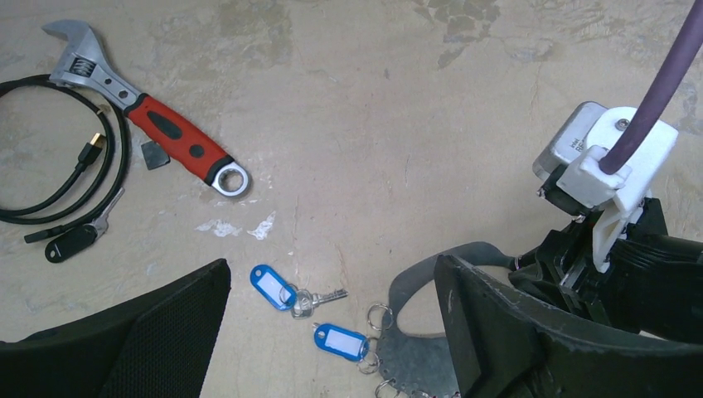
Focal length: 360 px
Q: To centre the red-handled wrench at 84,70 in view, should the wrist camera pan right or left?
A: left
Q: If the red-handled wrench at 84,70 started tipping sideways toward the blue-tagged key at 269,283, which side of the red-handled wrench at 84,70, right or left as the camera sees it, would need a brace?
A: right
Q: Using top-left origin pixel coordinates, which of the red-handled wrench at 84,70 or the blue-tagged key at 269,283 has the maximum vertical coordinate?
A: the blue-tagged key
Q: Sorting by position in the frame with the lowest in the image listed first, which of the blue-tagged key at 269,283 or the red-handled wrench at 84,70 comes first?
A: the blue-tagged key
